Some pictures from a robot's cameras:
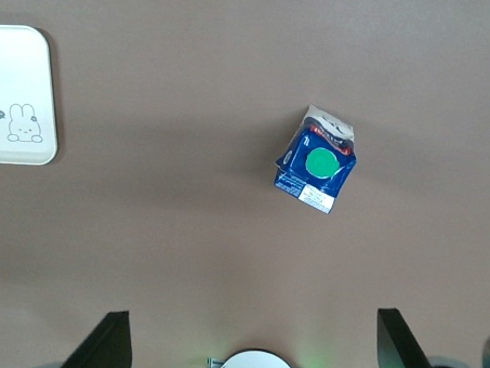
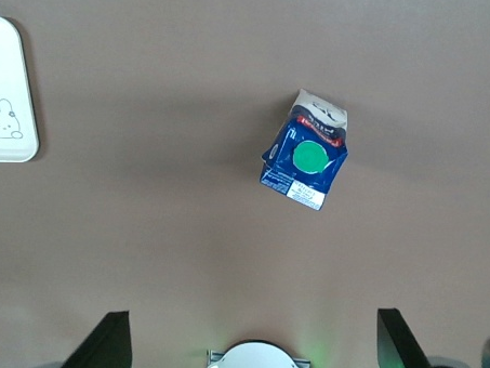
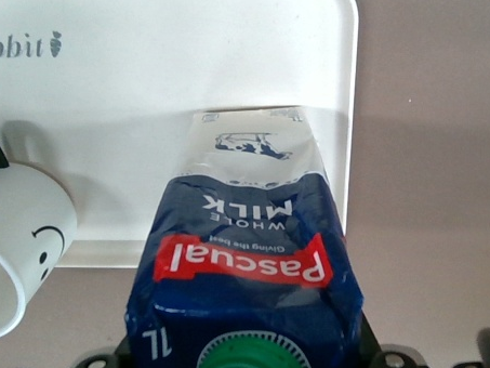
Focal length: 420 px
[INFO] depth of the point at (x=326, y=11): 25cm
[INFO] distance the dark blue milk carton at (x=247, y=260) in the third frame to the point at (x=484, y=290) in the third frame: 31cm
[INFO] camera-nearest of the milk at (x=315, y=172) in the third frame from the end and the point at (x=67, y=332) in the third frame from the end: The milk at (x=315, y=172) in the third frame from the end
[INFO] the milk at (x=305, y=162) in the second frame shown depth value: 42cm
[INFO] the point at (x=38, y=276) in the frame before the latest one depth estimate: 78cm
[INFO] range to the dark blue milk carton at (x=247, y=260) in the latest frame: 14cm
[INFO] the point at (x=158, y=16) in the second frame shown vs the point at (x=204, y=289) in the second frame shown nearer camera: The point at (x=158, y=16) in the second frame shown
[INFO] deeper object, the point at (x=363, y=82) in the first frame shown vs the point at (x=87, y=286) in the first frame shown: The point at (x=87, y=286) in the first frame shown
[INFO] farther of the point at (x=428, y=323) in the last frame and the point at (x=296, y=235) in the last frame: The point at (x=428, y=323) in the last frame
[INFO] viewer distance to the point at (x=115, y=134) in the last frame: 30cm
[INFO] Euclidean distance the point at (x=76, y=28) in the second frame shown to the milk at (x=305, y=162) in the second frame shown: 41cm
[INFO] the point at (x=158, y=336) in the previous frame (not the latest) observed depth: 79cm
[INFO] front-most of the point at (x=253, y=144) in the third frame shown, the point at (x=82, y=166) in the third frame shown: The point at (x=253, y=144) in the third frame shown
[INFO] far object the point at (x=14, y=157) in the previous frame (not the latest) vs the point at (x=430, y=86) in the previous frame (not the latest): The point at (x=14, y=157) in the previous frame (not the latest)
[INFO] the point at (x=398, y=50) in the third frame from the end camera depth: 59cm
